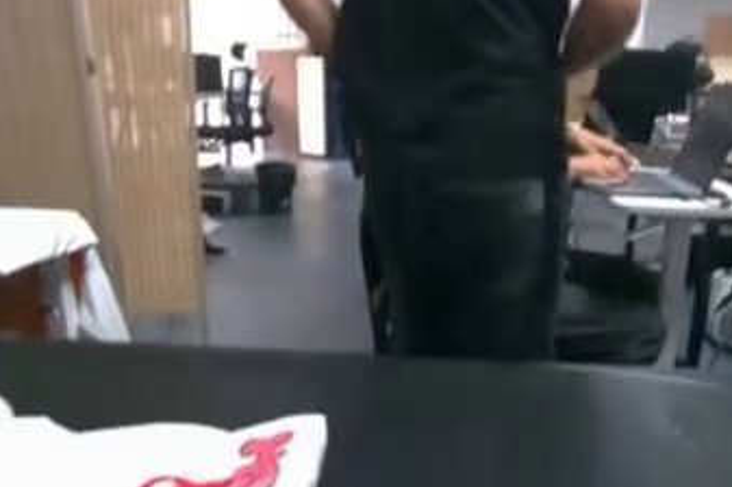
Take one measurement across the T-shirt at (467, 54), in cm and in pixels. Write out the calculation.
Actual size ≈ 34.1 cm
Endpoints: (335, 54), (559, 54)
Apparent size = 559 - 335 = 224 px
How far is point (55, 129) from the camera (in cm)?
213.7
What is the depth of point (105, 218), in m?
2.21
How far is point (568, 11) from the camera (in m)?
1.03
